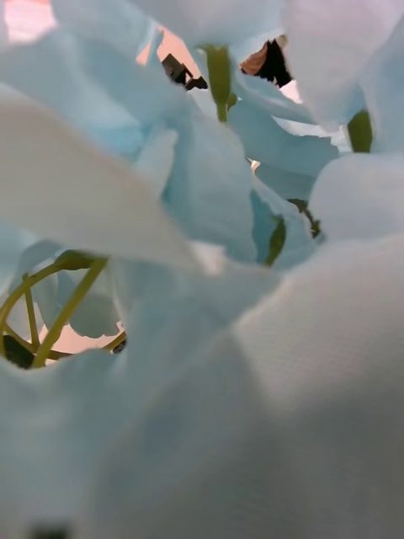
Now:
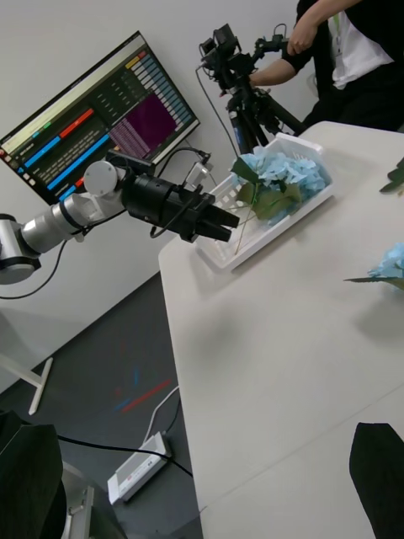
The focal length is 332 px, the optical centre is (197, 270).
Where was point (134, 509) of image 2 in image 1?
out of view
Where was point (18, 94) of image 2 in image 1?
out of view
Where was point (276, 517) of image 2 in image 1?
out of view
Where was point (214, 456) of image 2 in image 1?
out of view
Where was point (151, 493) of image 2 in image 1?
out of view
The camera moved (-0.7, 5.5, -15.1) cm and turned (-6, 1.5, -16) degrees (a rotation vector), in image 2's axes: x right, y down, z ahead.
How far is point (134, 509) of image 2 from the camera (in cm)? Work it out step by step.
Match in image 1: out of view, so can't triangulate
Depth ≈ 145.0 cm
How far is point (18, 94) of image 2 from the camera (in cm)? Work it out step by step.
Match in image 1: out of view, so can't triangulate
Depth ≈ 203.9 cm
